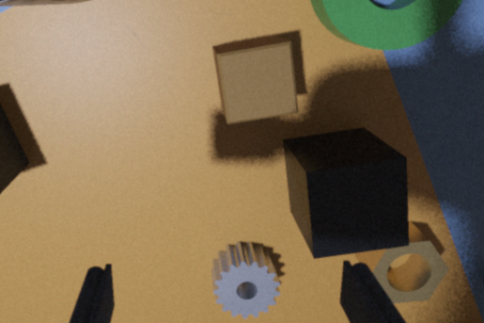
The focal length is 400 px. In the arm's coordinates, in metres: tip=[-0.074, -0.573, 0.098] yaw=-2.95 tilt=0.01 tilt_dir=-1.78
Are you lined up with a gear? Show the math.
Gear: at (242, 269)
Spot straight below the gripper: (205, 137)
Offset right in the image ≈ 0.020 m
Offset up in the image ≈ -0.071 m
Image right, in the arm's axes = (cos(yaw), sin(yaw)) = (cos(-2.95), sin(-2.95)) = (-0.982, -0.190)
Image up, in the arm's axes = (-sin(yaw), cos(yaw)) = (0.190, -0.982)
Move = offset right × image right + offset up × image up = 0.020 × (-0.982, -0.190) + (-0.071) × (0.190, -0.982) = (-0.033, 0.066) m
Goal = tip + move = (-0.074, -0.573) + (-0.033, 0.066) = (-0.107, -0.507) m
Distance to move = √((-0.033)² + 0.066²) = 0.074 m
Lined up (within 0.02 m)? 0.074 ≥ 0.02, so no
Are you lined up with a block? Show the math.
Block: at (256, 79)
Spot straight below the gripper: (205, 137)
Offset right in the image ≈ 0.022 m
Offset up in the image ≈ 0.040 m
Image right, in the arm's axes = (cos(yaw), sin(yaw)) = (cos(-2.95), sin(-2.95)) = (-0.982, -0.190)
Image up, in the arm's axes = (-sin(yaw), cos(yaw)) = (0.190, -0.982)
Move = offset right × image right + offset up × image up = 0.022 × (-0.982, -0.190) + 0.040 × (0.190, -0.982) = (-0.014, -0.043) m
Goal = tip + move = (-0.074, -0.573) + (-0.014, -0.043) = (-0.088, -0.616) m
Distance to move = √((-0.014)² + (-0.043)²) = 0.045 m
Lined up (within 0.02 m)? 0.045 ≥ 0.02, so no
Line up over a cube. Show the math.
Cube: at (347, 192)
Spot straight below the gripper: (205, 137)
Offset right in the image ≈ 0.063 m
Offset up in the image ≈ -0.012 m
Image right, in the arm's axes = (cos(yaw), sin(yaw)) = (cos(-2.95), sin(-2.95)) = (-0.982, -0.190)
Image up, in the arm's axes = (-sin(yaw), cos(yaw)) = (0.190, -0.982)
Move = offset right × image right + offset up × image up = 0.063 × (-0.982, -0.190) + (-0.012) × (0.190, -0.982) = (-0.064, 0.000) m
Goal = tip + move = (-0.074, -0.573) + (-0.064, 0.000) = (-0.138, -0.573) m
Distance to move = √((-0.064)² + 0.000²) = 0.064 m
Already lined up (within 0.02 m)? 0.064 ≥ 0.02, so no
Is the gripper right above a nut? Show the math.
Nut: at (412, 272)
Spot straight below the gripper: (205, 137)
Offset right in the image ≈ 0.121 m
Offset up in the image ≈ -0.084 m
Image right, in the arm's axes = (cos(yaw), sin(yaw)) = (cos(-2.95), sin(-2.95)) = (-0.982, -0.190)
Image up, in the arm's axes = (-sin(yaw), cos(yaw)) = (0.190, -0.982)
Move = offset right × image right + offset up × image up = 0.121 × (-0.982, -0.190) + (-0.084) × (0.190, -0.982) = (-0.135, 0.059) m
Goal = tip + move = (-0.074, -0.573) + (-0.135, 0.059) = (-0.209, -0.514) m
Distance to move = √((-0.135)² + 0.059²) = 0.147 m
Lined up (within 0.02 m)? 0.147 ≥ 0.02, so no
